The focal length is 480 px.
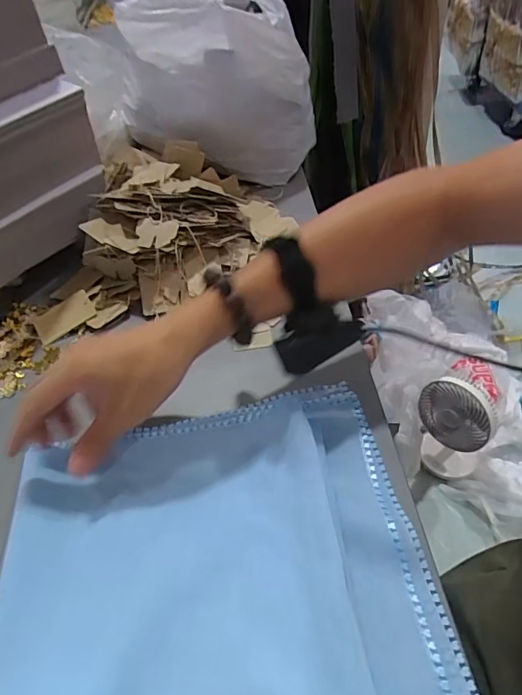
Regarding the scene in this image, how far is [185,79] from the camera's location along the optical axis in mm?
580

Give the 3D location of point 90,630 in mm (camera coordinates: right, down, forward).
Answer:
(-107, 178, 299)

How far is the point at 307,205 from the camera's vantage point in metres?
0.654

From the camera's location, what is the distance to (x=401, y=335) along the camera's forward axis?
1117 mm

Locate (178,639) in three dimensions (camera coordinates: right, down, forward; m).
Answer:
(-0.051, 0.182, 0.294)

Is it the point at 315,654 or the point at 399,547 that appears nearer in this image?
the point at 315,654

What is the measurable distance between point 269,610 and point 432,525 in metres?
0.815

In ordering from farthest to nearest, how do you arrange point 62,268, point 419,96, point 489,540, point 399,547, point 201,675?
point 419,96, point 489,540, point 62,268, point 399,547, point 201,675

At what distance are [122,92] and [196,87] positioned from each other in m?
0.146

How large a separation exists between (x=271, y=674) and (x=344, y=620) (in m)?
0.053

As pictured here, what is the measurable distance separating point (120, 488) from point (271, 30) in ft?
1.859

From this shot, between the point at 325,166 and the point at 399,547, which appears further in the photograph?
the point at 325,166

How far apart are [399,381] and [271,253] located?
2.616 ft

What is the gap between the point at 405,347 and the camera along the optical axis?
1115 mm

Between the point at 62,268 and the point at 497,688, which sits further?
the point at 62,268

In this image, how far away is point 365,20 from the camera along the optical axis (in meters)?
0.794

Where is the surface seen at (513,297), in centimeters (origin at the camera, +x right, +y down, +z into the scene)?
(73.9, -14.5, 139.4)

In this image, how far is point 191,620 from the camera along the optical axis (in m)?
0.301

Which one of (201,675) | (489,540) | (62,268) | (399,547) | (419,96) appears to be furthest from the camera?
(419,96)

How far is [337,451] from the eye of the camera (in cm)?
38.7

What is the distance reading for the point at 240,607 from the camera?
303mm

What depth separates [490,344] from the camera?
3.905 feet

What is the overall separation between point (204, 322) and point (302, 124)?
0.439 m
